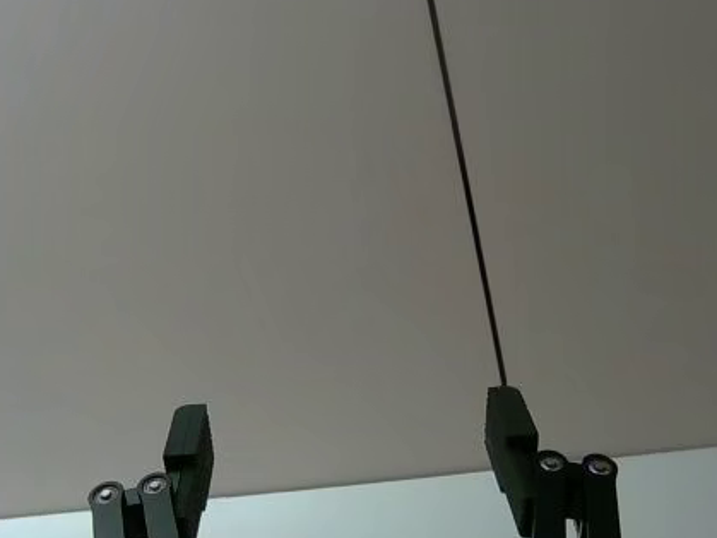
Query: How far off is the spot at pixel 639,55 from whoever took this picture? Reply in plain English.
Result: That's 40.3 cm.
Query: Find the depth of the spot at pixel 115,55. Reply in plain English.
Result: Estimated at 44.1 cm.
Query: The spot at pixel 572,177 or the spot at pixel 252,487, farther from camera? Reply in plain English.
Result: The spot at pixel 252,487, I'd say.
